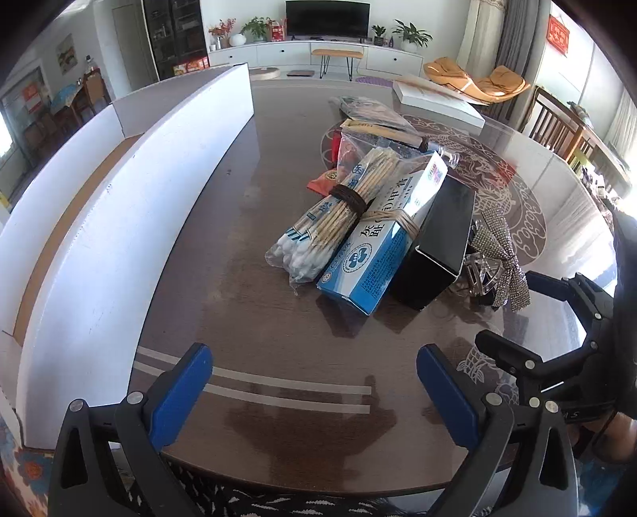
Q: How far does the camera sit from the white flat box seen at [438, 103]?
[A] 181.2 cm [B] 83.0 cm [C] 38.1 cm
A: [C] 38.1 cm
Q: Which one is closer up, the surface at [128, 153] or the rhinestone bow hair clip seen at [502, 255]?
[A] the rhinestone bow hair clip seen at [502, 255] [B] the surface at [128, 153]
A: [B] the surface at [128, 153]
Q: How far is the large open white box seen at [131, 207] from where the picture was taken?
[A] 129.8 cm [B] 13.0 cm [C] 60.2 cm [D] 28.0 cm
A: [B] 13.0 cm
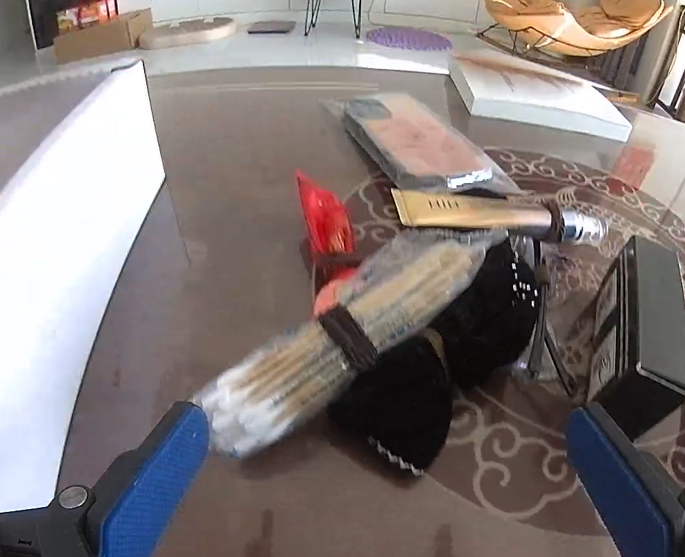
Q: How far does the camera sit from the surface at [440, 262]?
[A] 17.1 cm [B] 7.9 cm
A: [A] 17.1 cm
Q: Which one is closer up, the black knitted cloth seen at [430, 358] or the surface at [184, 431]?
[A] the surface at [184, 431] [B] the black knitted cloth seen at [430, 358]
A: [A] the surface at [184, 431]
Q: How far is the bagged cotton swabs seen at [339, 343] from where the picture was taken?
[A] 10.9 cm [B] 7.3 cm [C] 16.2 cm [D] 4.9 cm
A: [C] 16.2 cm
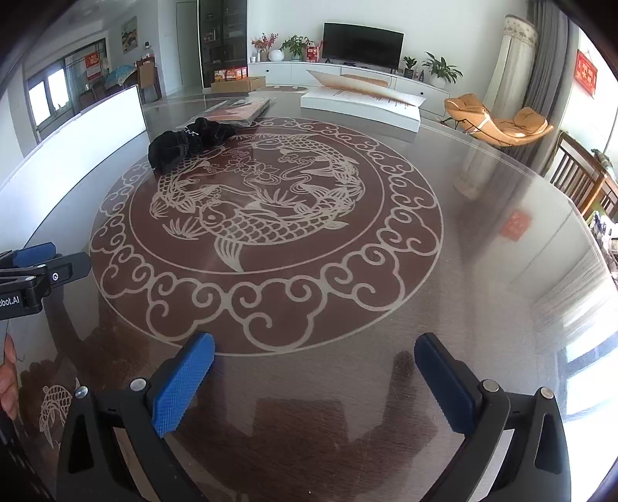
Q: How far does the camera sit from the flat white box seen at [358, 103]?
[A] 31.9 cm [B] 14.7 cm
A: [A] 31.9 cm
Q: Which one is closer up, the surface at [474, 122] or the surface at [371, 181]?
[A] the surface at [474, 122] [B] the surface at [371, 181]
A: [B] the surface at [371, 181]
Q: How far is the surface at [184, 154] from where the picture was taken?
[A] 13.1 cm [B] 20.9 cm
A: [B] 20.9 cm
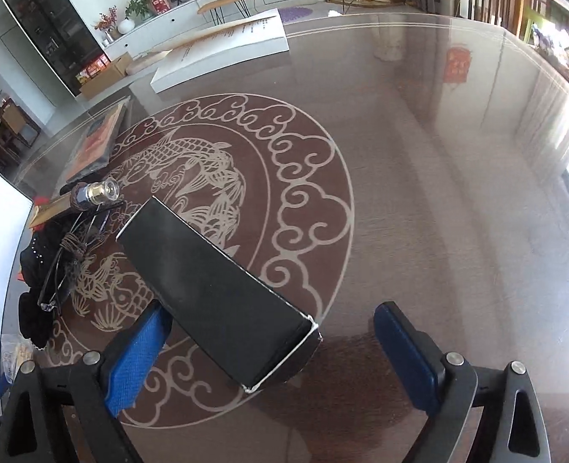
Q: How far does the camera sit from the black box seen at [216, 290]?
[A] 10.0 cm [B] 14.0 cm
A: [A] 10.0 cm
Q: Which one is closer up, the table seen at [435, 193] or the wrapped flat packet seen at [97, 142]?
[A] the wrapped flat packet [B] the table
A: [B] the table
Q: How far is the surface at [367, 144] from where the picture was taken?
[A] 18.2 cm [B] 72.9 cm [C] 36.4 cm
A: [A] 18.2 cm
